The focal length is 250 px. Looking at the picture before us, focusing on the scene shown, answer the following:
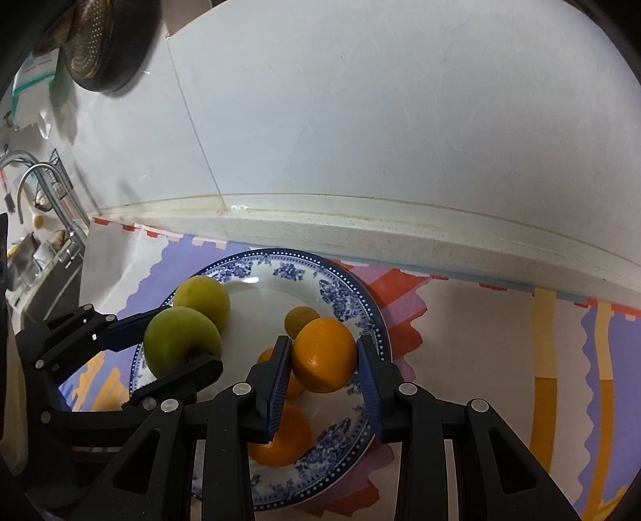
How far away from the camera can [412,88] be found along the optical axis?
10.8 cm

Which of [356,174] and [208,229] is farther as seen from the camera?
[208,229]

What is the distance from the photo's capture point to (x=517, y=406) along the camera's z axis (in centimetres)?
11.0

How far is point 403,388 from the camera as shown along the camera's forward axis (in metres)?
0.08

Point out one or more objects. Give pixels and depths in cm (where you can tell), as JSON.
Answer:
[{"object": "dark pan", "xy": [107, 48]}, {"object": "raised ledge", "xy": [400, 232], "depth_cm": 17.9}, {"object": "patterned cloth", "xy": [480, 341], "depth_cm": 14.8}, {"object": "faucet", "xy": [48, 192]}, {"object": "green apple", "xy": [180, 341], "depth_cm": 11.1}]

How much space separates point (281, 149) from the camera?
17.4 cm

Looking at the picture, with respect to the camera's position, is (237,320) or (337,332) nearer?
(337,332)

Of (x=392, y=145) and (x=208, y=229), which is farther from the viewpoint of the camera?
(x=208, y=229)

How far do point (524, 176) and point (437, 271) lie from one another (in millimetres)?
104

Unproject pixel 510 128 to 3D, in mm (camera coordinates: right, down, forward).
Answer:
(114, -90, 98)

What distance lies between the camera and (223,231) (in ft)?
0.84

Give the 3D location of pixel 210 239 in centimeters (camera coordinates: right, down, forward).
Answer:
(-13.5, -4.3, 27.2)

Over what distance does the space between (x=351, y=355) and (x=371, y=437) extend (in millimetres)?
54

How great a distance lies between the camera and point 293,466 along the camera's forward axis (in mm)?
110

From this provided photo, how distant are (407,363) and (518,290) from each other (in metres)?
0.11

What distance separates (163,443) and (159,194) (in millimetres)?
335

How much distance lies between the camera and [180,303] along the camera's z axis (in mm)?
164

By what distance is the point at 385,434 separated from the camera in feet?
0.21
